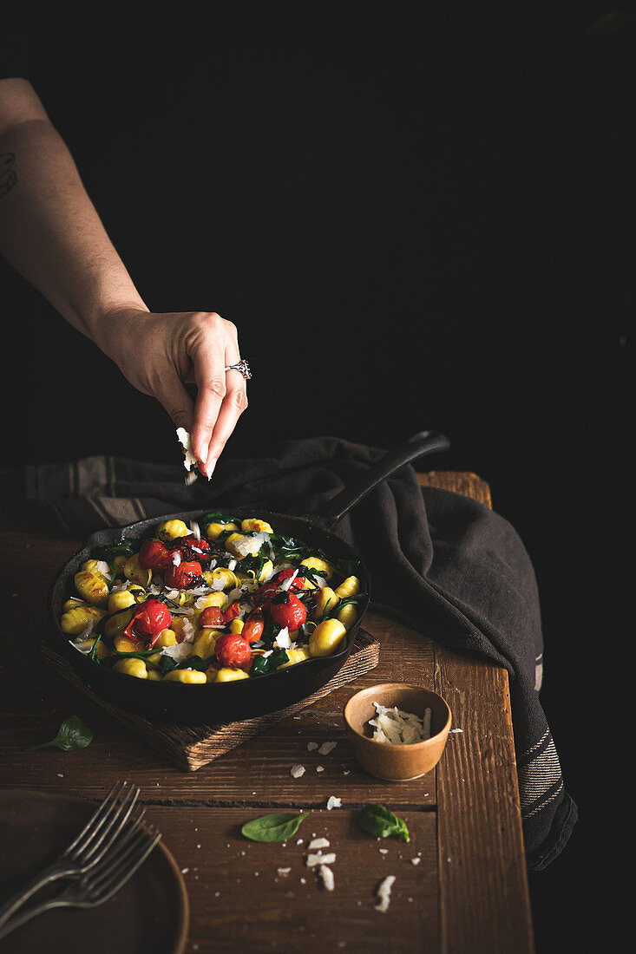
the small wooden bowl at <396, 754>, width
Reply in plain English.
That'd be about 8.1 centimetres.
How much is the distance from the small wooden bowl at <396, 754> to the wooden cutting board at <228, 734>? Reply in plain English.
Around 14.0 centimetres, point to point.
